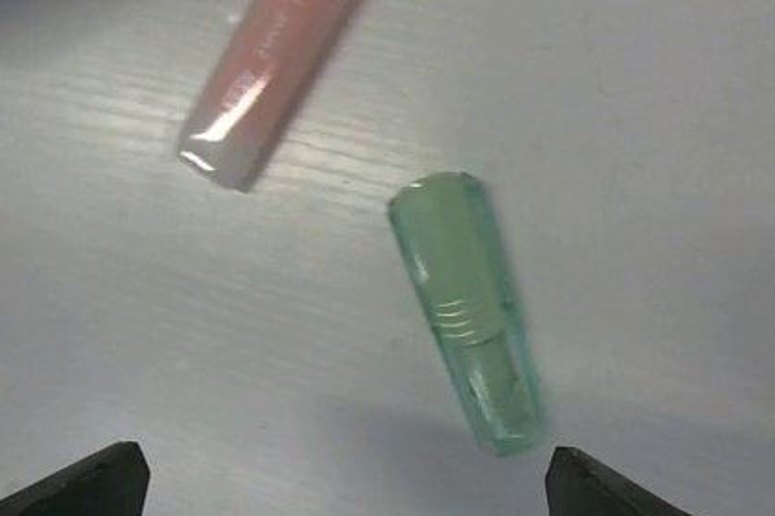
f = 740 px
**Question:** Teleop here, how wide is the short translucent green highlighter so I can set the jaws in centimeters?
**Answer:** 2.4

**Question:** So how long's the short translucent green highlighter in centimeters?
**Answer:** 8.4

